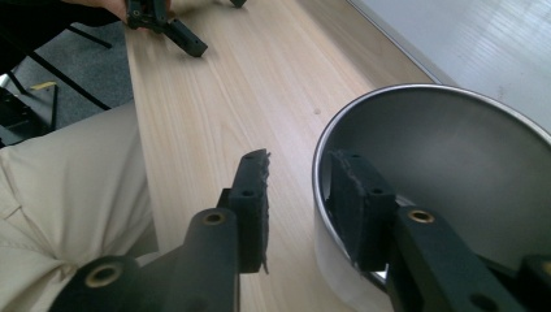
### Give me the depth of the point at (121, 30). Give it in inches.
59.5

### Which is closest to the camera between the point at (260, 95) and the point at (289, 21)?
point at (260, 95)

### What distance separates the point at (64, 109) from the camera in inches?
50.0

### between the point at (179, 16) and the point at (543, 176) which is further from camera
point at (179, 16)

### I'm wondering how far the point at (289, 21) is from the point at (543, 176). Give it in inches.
11.3

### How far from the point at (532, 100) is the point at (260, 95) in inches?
8.2

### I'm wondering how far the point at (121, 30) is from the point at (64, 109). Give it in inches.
21.3

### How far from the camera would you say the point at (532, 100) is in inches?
8.1

